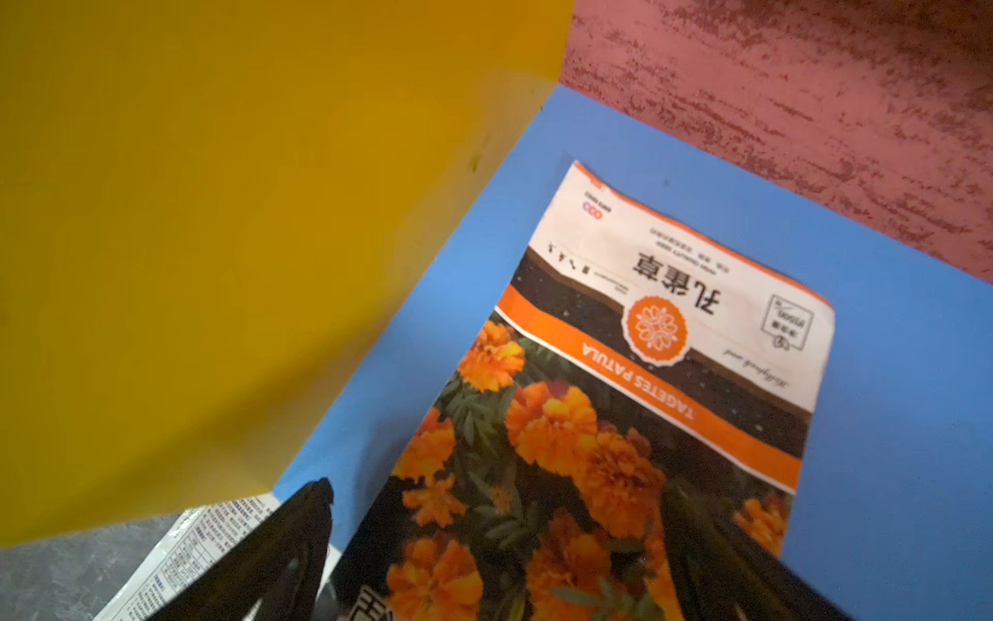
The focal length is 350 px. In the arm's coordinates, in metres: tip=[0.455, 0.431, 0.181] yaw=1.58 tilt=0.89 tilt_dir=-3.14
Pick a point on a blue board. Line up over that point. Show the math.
Blue board: pixel (891, 522)
Going straight down, the gripper lands at: (491, 499)
Gap right in the picture ≈ 0.123 m
Gap up in the picture ≈ -0.005 m
Picture right, in the arm's axes = (cos(yaw), sin(yaw)) = (cos(1.58), sin(1.58)) = (-0.009, 1.000)
Picture up, in the arm's axes = (-sin(yaw), cos(yaw)) = (-1.000, -0.009)
Move = gap right × picture right + gap up × picture up = 0.123 × (-0.009, 1.000) + (-0.005) × (-1.000, -0.009) = (0.004, 0.123) m
New position = tip + move = (0.455, 0.431) + (0.004, 0.123) = (0.459, 0.554) m
Distance to move = √(0.004² + 0.123²) = 0.123 m
Lined up before moving (within 0.02 m)? 0.123 ≥ 0.02, so no
